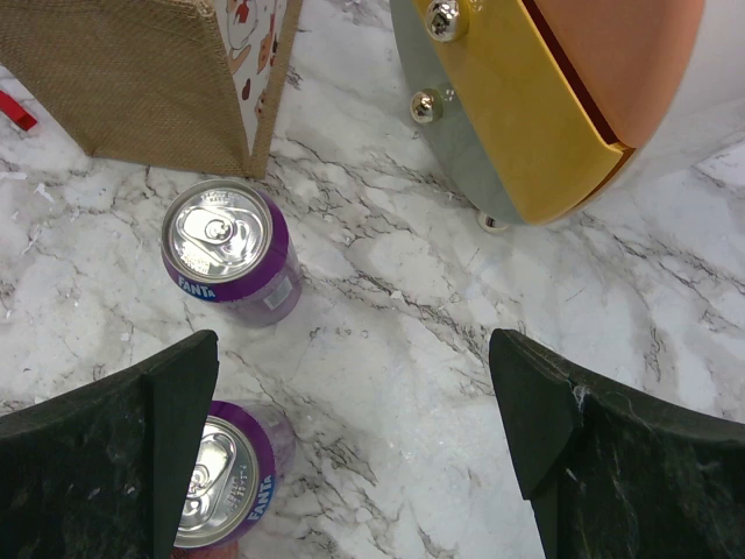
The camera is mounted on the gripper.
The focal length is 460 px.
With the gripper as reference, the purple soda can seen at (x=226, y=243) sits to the left.
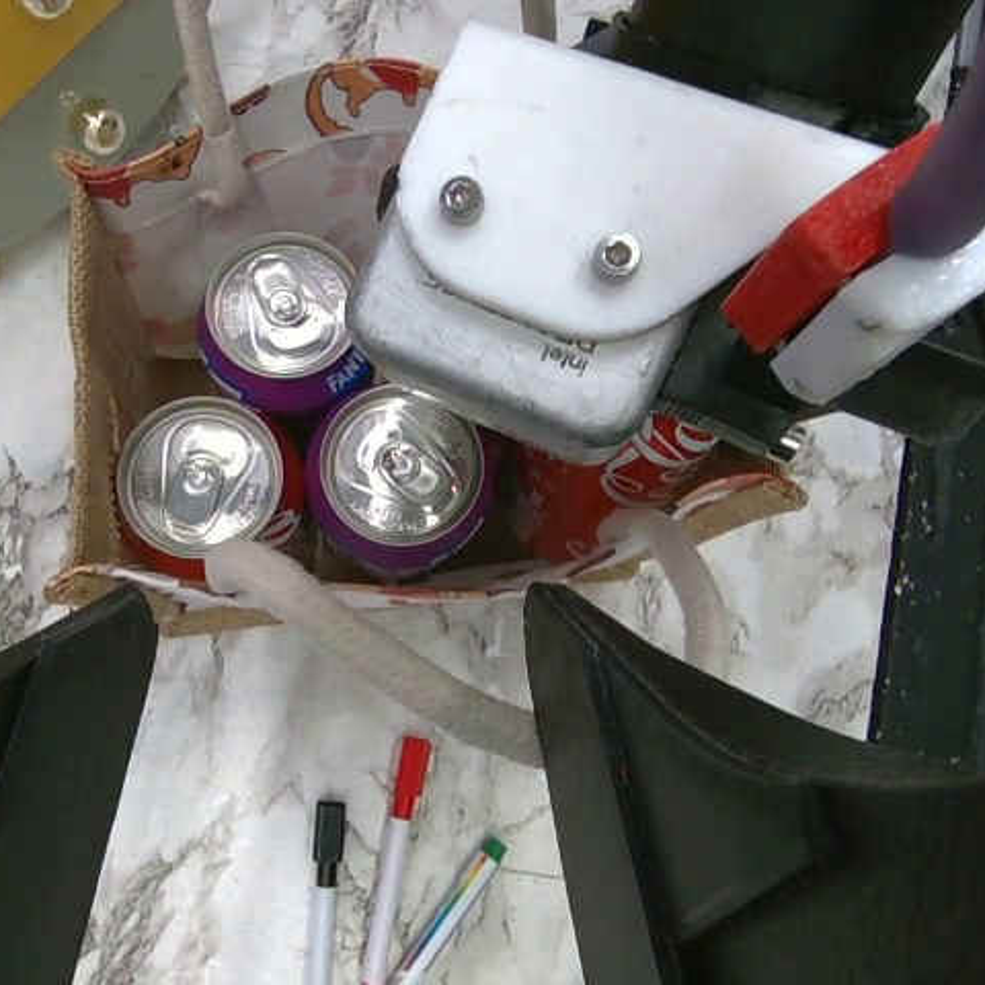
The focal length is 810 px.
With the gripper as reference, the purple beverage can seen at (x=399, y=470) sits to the right.
